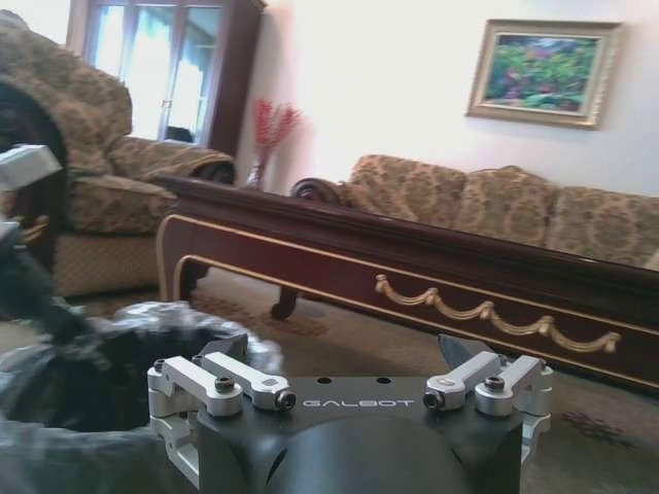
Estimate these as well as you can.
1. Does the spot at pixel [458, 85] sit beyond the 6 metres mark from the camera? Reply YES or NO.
NO
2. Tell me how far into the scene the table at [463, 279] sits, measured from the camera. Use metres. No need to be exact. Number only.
0.8
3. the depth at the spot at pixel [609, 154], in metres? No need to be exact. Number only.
2.5
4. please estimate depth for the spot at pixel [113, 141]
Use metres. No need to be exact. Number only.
2.0
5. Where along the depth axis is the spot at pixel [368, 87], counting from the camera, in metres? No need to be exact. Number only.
3.0
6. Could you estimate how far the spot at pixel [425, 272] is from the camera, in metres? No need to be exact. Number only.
0.8
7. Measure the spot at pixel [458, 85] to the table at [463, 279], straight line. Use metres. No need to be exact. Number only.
2.4
